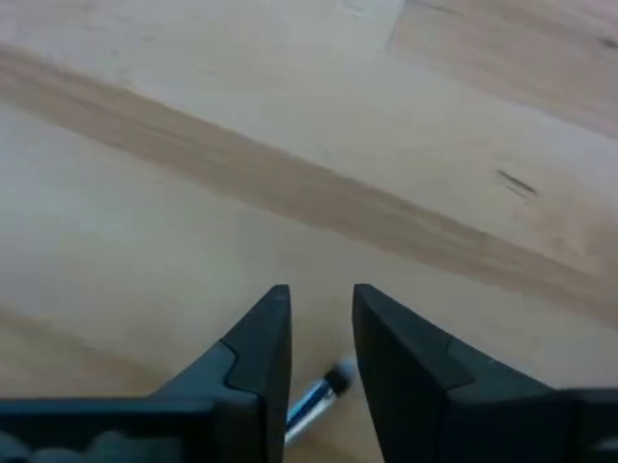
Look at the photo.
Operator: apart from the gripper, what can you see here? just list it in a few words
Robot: wooden surface, small blue and white pen-like thing
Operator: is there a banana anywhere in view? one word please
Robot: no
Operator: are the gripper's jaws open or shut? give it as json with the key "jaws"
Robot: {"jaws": "open"}
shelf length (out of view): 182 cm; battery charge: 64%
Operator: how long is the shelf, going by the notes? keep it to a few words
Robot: 182 cm
